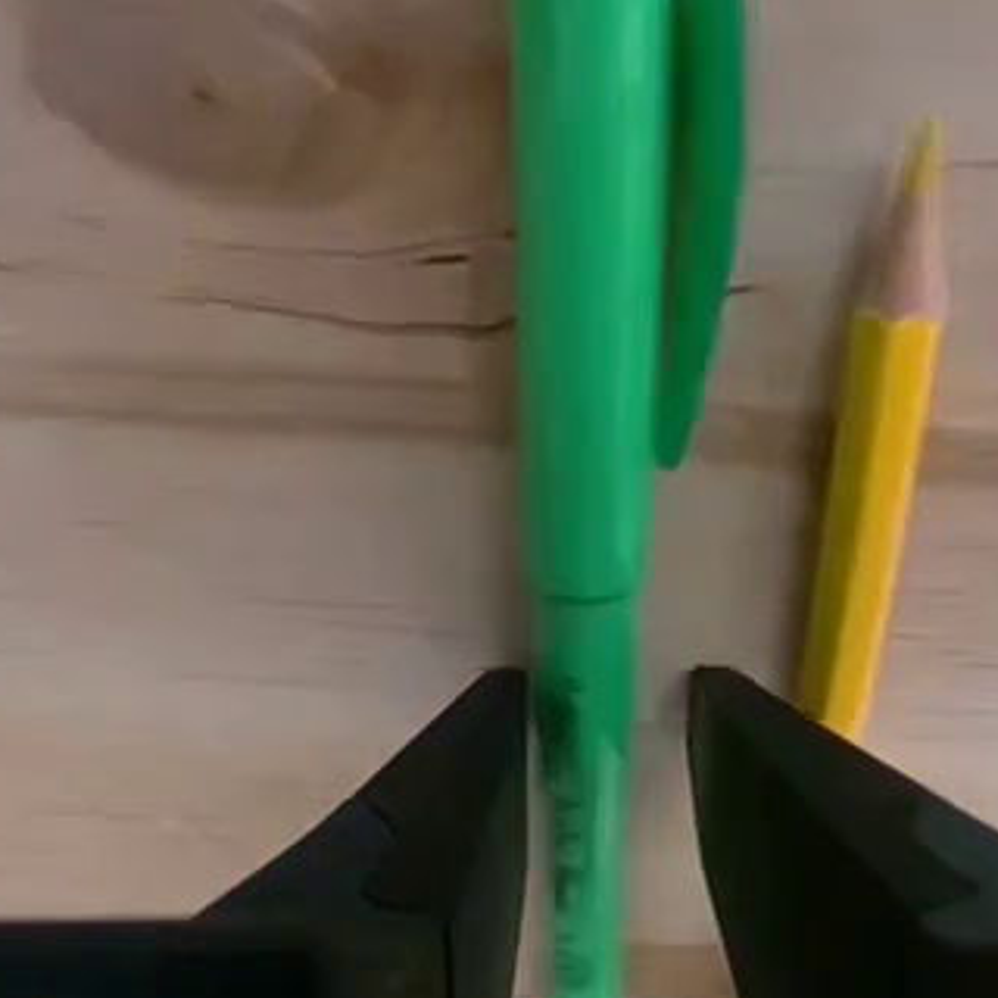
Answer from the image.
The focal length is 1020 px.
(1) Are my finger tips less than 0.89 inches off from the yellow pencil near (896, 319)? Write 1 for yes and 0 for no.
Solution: 0
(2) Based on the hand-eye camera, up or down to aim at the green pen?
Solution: Up
